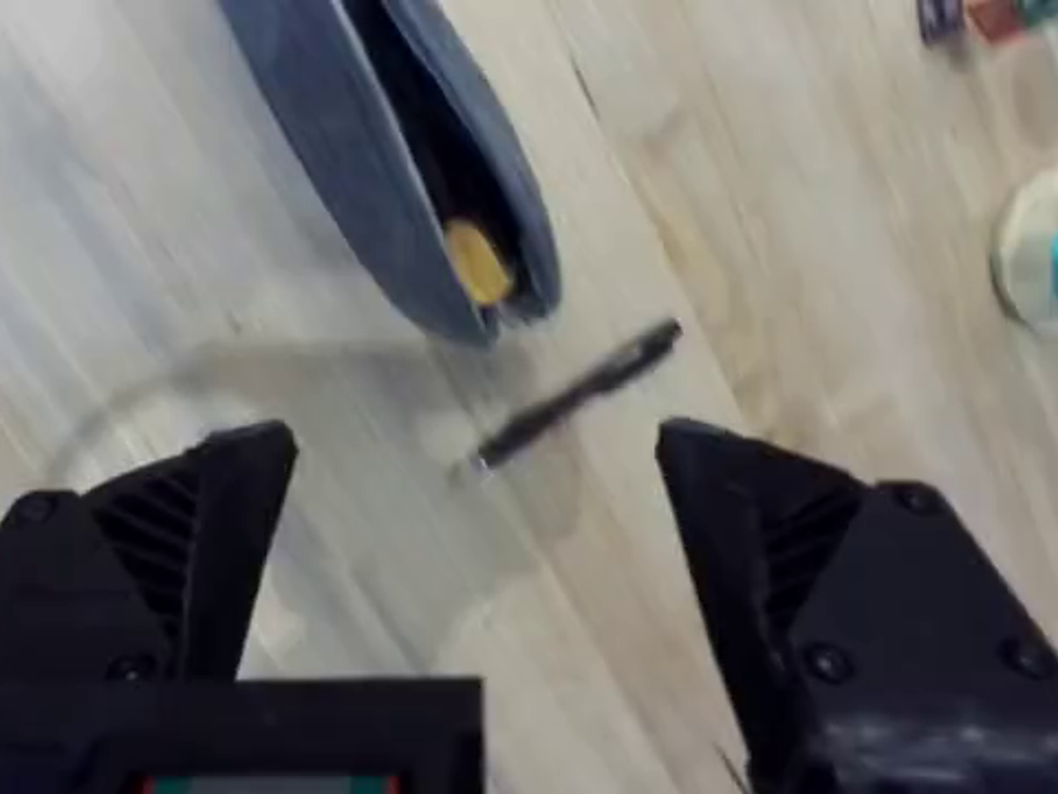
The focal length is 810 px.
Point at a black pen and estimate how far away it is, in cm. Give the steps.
Location: (649, 349)
Edges: (471, 464), (680, 330)
Apparent size = √((680 - 471)² + (464 - 330)²) = 248 px
Physical size ≈ 13.2 cm
Depth = focal length × physical size / apparent size = 810 × 13.2 / 248 = 43.1 cm
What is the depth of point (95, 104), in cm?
35.9
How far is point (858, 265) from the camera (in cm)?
45.9
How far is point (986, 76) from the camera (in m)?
0.466
